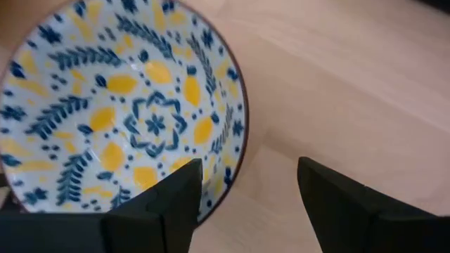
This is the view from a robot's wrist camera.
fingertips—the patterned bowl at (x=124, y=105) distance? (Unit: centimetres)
9.5cm.
